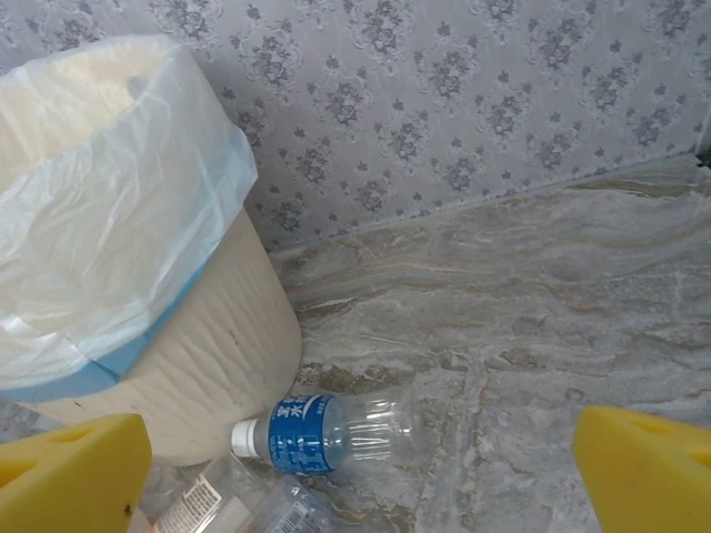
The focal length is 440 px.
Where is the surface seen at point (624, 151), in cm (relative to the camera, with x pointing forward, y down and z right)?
(53.8, -14.5, 33.5)

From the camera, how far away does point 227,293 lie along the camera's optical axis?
327mm

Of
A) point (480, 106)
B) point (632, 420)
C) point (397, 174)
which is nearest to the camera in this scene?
point (632, 420)

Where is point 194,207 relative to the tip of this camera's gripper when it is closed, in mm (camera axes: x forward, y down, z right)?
(159, -70, -96)

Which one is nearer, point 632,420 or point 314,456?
point 632,420

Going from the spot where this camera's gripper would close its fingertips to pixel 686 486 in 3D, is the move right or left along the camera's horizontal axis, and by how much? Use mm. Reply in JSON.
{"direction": "right", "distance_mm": 48}

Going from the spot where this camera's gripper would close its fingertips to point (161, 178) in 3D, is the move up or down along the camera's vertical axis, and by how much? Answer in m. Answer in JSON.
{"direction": "up", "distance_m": 0.084}

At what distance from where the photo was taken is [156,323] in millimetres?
269

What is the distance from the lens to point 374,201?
573 millimetres

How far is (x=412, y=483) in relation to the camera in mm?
349

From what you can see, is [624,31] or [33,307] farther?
[624,31]

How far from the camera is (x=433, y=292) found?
47.6 centimetres

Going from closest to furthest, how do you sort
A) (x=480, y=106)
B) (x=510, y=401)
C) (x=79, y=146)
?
(x=79, y=146) → (x=510, y=401) → (x=480, y=106)

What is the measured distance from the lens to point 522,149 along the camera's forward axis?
1.736 feet

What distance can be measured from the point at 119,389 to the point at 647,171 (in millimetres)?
591

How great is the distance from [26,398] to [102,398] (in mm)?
44

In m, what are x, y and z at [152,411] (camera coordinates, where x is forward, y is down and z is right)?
(0.331, 0.111, -0.157)

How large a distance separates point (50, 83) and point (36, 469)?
1.391 ft

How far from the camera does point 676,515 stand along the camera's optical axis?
0.066m

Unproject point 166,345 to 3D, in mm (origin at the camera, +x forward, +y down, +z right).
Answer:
(291, 53, -129)

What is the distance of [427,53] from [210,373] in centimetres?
37.1

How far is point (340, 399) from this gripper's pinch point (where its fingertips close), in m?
0.334

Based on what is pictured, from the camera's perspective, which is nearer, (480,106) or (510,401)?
(510,401)

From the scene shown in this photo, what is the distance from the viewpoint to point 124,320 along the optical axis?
9.88 inches

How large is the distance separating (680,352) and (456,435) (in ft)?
0.664

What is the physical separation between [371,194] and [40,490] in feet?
1.712

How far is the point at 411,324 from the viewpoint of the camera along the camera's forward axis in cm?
45.5
